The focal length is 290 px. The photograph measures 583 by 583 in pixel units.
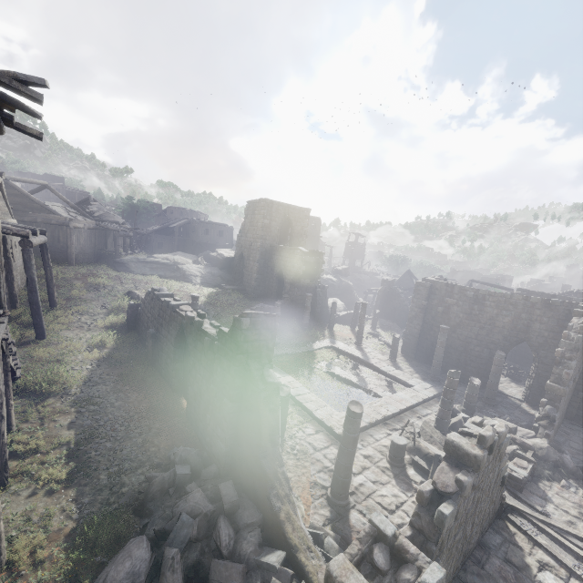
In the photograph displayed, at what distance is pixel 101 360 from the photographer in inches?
597

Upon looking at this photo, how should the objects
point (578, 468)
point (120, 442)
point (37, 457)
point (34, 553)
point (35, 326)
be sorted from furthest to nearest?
1. point (35, 326)
2. point (578, 468)
3. point (120, 442)
4. point (37, 457)
5. point (34, 553)

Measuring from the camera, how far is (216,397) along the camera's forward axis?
29.9 ft

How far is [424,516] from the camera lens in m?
6.11

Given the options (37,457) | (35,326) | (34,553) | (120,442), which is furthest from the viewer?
(35,326)

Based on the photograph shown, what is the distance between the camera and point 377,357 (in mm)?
23719

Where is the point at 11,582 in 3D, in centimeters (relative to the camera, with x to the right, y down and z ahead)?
(-556, 578, 579)

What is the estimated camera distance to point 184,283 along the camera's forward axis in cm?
3009

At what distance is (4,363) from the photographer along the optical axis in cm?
896

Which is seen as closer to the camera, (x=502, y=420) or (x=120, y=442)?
(x=120, y=442)

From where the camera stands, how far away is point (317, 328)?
91.0 feet

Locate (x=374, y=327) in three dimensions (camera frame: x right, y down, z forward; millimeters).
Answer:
(9498, 4100, 33219)

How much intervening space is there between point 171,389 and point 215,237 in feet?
108

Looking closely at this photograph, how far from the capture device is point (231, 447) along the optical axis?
875 cm

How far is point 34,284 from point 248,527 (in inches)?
629

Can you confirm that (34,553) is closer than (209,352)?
Yes

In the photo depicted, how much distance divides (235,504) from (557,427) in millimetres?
16970

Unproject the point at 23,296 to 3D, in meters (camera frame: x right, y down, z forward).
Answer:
(-18.58, 0.35, 20.19)

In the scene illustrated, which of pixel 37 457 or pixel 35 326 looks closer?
pixel 37 457

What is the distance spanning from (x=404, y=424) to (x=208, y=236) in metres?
37.2

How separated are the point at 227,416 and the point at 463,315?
20.1 metres

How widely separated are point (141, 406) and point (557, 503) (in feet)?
53.6

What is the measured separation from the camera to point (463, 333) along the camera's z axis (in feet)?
72.2
